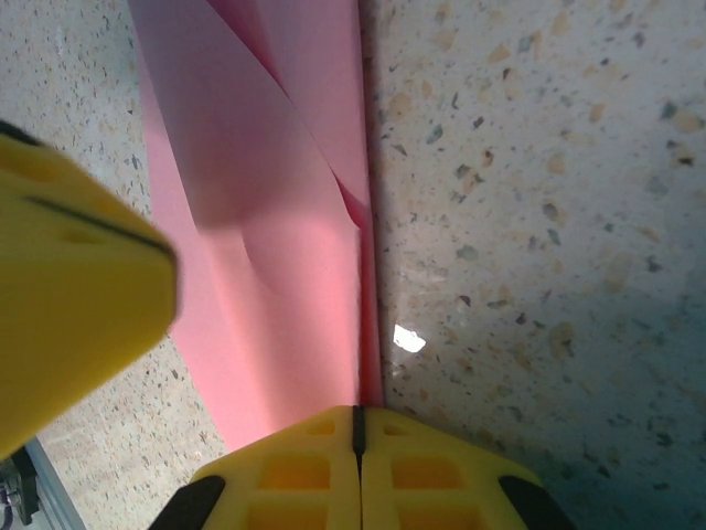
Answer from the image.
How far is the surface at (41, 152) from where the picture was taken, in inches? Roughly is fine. 3 inches
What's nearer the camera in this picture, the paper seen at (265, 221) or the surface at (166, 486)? The paper seen at (265, 221)
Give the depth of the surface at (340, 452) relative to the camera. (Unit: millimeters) 69 millimeters
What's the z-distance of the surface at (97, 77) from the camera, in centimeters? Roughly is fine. 15 centimeters
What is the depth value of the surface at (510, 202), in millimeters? 67 millimeters
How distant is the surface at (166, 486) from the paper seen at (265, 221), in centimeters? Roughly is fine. 14 centimeters
